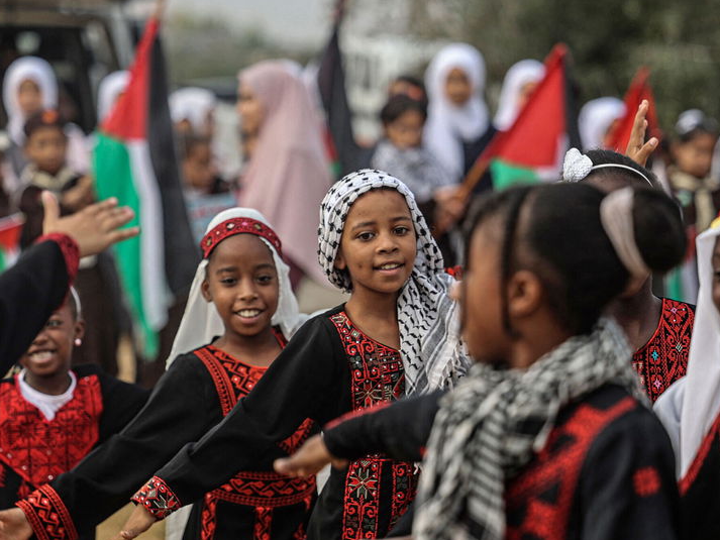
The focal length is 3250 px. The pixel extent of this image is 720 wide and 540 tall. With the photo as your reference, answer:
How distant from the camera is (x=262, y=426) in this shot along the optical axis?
26.8 feet

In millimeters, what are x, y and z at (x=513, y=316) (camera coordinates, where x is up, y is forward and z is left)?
(-78, 5452, -258)

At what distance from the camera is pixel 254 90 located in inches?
788

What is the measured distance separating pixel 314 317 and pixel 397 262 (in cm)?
34

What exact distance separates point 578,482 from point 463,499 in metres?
0.21

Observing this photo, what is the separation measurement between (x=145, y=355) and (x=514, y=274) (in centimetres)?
1264

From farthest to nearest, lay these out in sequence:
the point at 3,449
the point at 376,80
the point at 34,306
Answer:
the point at 376,80
the point at 3,449
the point at 34,306

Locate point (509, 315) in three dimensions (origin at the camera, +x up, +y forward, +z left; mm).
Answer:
(-76, 5452, -251)

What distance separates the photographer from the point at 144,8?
91.8 ft

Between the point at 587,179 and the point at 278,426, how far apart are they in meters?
1.03

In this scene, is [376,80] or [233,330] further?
[376,80]

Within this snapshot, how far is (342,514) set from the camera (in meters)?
8.25

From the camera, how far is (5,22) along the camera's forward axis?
24343 millimetres

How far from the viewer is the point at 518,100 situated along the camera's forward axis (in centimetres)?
2566

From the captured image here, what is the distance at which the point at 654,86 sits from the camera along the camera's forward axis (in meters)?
36.5

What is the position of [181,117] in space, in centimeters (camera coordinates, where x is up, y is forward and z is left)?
(115, 2460, 135)

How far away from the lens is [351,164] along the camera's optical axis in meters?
21.0

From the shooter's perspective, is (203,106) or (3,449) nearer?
(3,449)

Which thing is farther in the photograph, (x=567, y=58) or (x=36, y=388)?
(x=567, y=58)

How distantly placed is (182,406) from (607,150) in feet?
4.96

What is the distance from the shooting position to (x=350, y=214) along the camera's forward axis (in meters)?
8.61

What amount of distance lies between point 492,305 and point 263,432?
2802mm

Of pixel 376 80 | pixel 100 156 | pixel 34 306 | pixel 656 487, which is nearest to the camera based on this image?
pixel 656 487
